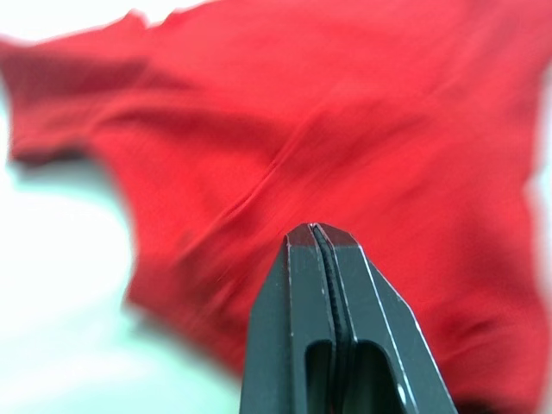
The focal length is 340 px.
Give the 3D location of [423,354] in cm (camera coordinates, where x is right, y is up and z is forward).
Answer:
(2.5, -2.5, 5.7)

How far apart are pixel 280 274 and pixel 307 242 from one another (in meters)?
0.01

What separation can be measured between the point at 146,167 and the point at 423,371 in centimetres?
10.8

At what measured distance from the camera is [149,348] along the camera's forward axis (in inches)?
3.94

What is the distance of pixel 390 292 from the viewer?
0.224 feet

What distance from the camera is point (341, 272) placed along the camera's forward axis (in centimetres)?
6.8

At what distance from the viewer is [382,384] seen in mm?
55

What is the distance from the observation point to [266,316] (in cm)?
6.2

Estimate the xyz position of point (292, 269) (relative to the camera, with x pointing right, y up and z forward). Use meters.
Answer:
(0.003, -0.013, 0.068)

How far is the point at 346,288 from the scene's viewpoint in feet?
0.21

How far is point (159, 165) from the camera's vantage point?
0.412ft

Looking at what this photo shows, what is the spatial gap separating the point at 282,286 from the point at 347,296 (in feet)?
0.04

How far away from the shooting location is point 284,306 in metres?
0.06

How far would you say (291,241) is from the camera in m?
0.08

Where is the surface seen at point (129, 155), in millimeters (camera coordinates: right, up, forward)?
(-55, 19, 126)
